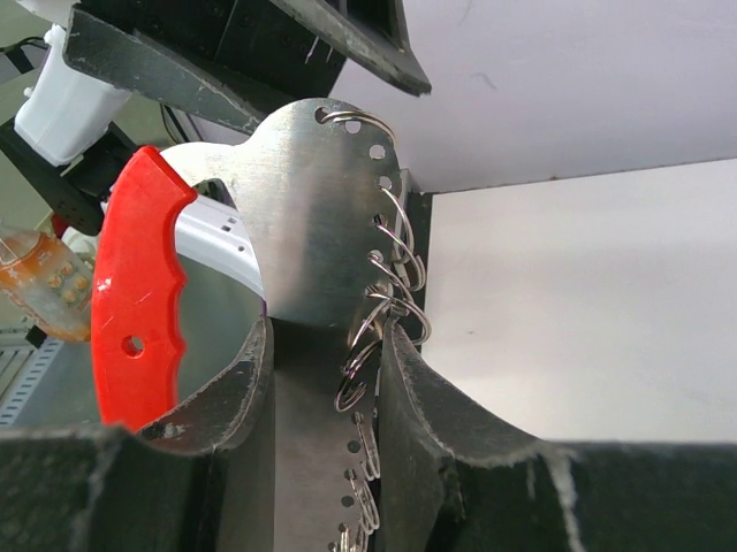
Estimate the camera's range to the surface at (477, 148). No need to be exact.
Answer:
around 69 cm
Depth of the surface at (4, 359) from the viewer? No need to be exact.
Answer:
around 67 cm
Checking: how far is the surface at (576, 38) from my camera right now? No need to be exact.
Answer:
around 57 cm
Compute the depth of the surface at (665, 427) in camera coordinates. No need to be exact.
Answer:
around 41 cm
camera to the surface at (220, 54) distance pls
No need to be exact.
Answer:
around 19 cm
What's the length of the vector from the surface at (220, 54) to the surface at (4, 359)? No need to be exact.
Answer:
around 70 cm
